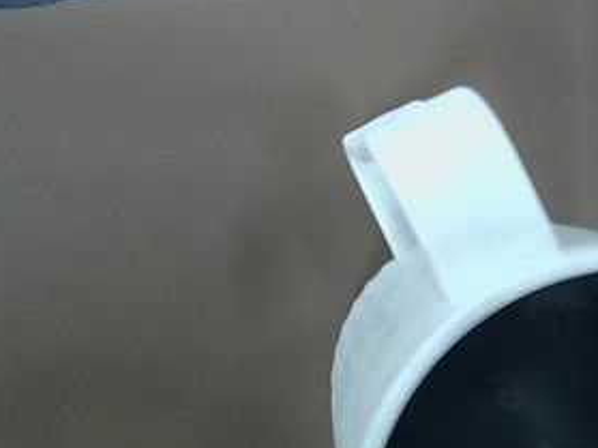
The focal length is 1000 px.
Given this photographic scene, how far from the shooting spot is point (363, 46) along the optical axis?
0.228m

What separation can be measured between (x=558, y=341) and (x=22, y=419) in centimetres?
12.6

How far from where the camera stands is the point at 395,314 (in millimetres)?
193

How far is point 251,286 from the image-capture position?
234mm

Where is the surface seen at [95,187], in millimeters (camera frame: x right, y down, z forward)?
(-47, -8, 231)

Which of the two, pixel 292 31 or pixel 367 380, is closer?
pixel 367 380

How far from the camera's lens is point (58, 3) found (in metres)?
0.225

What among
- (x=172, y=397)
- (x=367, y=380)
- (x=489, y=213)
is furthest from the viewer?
(x=172, y=397)

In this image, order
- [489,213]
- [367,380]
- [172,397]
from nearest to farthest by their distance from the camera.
[367,380], [489,213], [172,397]

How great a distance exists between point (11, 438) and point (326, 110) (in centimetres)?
10.8

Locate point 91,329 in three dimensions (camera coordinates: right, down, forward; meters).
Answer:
(-0.049, 0.025, 0.235)

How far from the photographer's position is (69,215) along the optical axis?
23.1 cm

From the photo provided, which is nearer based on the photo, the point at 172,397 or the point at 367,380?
the point at 367,380

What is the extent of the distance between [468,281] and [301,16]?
0.268 ft

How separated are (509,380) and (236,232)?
70 millimetres

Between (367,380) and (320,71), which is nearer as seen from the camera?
(367,380)

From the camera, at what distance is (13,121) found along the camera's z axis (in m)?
0.229

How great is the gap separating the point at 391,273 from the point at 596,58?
0.068 m

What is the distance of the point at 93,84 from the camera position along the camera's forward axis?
0.748 feet

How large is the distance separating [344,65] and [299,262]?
0.046 m

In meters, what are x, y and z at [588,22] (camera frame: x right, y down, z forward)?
(0.065, -0.046, 0.228)

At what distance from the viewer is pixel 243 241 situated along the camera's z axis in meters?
0.233

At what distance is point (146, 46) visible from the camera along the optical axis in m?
0.227
